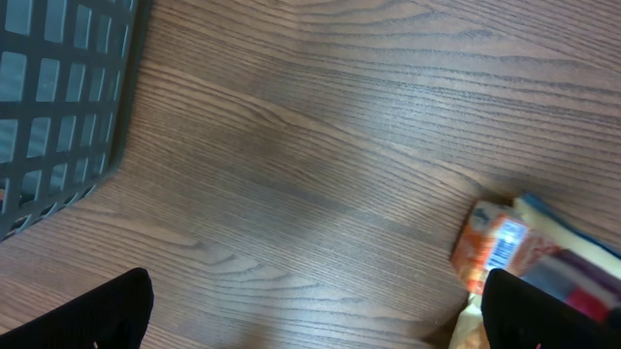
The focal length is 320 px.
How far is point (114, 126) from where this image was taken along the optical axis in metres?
0.277

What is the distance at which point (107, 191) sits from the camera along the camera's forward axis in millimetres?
333

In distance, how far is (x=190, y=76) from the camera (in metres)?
0.301

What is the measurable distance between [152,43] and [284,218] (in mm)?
212

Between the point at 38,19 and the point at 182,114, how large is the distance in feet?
0.470

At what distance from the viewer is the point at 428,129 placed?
0.294 metres

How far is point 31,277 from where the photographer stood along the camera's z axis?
363 mm

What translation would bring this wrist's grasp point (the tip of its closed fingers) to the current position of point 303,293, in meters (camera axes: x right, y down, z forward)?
(-0.008, 0.093, 0.243)

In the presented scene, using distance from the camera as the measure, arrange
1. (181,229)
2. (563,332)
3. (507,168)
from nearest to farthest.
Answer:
1. (563,332)
2. (507,168)
3. (181,229)

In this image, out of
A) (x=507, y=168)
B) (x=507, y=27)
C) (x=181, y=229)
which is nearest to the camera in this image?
(x=507, y=27)

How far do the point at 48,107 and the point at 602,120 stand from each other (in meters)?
0.434

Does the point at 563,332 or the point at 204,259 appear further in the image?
the point at 204,259

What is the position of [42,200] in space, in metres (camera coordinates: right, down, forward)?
(-0.187, 0.017, 0.217)

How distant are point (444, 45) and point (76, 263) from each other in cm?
44.8

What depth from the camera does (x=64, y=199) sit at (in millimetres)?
243

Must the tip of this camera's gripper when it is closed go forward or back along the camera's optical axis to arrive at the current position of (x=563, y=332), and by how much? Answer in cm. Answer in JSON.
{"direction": "back", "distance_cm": 3.2}

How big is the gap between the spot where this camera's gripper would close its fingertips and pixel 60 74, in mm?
209

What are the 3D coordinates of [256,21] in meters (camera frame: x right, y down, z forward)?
(-0.050, -0.141, 0.287)

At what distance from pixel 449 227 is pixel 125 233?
34.1 cm

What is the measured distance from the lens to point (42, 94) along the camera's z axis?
0.186 metres

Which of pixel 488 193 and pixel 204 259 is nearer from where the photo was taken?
pixel 488 193

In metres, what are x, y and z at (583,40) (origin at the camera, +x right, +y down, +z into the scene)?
(0.235, -0.117, 0.269)

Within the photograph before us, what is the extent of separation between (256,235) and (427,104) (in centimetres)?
21.2

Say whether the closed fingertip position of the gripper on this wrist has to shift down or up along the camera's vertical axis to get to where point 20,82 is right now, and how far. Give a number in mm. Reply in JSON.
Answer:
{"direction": "up", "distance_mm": 84}

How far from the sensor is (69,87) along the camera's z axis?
20.6 cm

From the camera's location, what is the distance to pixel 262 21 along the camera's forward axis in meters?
0.286
